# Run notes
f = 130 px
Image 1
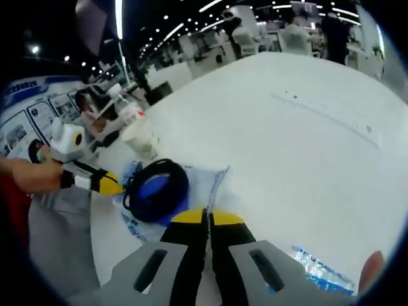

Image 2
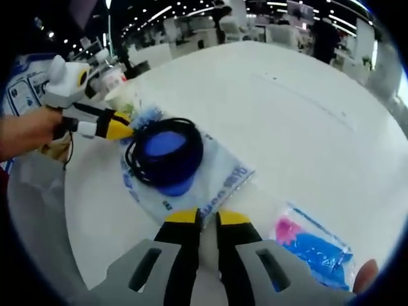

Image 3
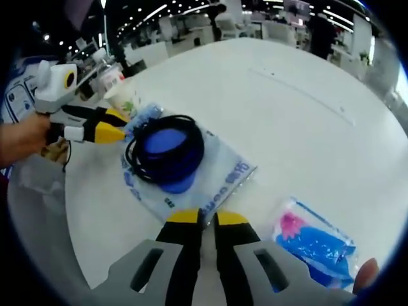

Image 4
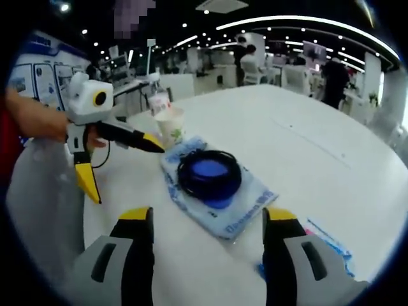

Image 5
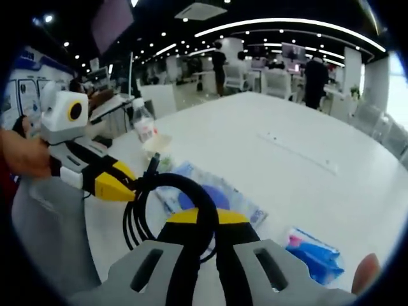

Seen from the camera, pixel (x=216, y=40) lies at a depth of 3.7 m.
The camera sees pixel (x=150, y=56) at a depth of 3.7 m.
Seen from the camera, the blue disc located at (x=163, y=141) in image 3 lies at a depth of 0.2 m.
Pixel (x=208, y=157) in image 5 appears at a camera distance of 0.4 m.
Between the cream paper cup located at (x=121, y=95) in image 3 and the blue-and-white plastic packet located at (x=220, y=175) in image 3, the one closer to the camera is the blue-and-white plastic packet.
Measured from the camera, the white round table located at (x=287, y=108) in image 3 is 0.2 m away.
